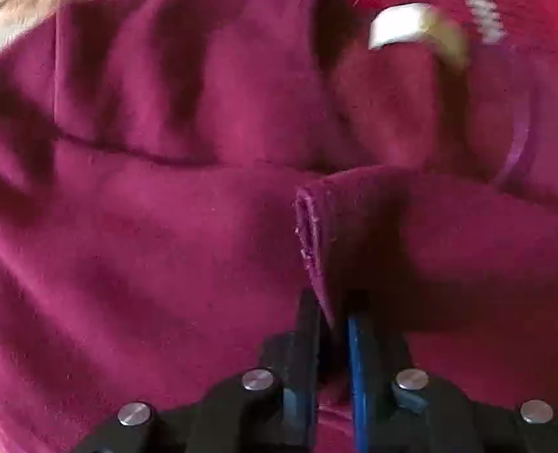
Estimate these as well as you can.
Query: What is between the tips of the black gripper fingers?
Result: A folded edge of the maroon fabric is between the fingertips.
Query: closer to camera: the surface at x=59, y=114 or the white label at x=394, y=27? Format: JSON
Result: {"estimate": "surface at x=59, y=114"}
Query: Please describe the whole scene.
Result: Maroon or magenta cloth with soft folds and seams fills most of the view. A black gripper with round silver fasteners reaches in from the bottom and has its fingers at a raised fold. Near the top right there is a small whitish strip, with some brighter red material along the top edge.
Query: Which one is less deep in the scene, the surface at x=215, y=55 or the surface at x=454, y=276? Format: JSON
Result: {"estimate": "surface at x=454, y=276"}
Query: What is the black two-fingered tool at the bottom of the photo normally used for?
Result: It is a gripper, used for grasping and holding things.
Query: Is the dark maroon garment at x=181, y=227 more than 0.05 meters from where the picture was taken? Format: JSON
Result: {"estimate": true}
